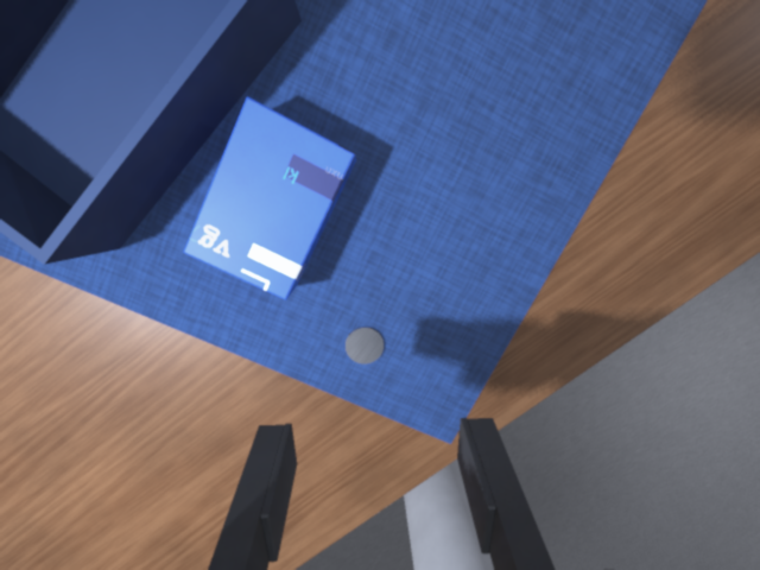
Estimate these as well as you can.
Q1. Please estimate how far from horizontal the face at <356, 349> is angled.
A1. Approximately 0 deg

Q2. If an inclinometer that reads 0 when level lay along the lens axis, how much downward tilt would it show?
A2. Approximately 77 deg

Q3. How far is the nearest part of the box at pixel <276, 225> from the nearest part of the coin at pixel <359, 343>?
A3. Approximately 4.0 cm

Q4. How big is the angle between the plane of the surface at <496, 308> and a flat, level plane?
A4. Approximately 0 deg

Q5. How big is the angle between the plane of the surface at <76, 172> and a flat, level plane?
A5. Approximately 0 deg

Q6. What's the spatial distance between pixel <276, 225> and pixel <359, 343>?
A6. Approximately 8.4 cm

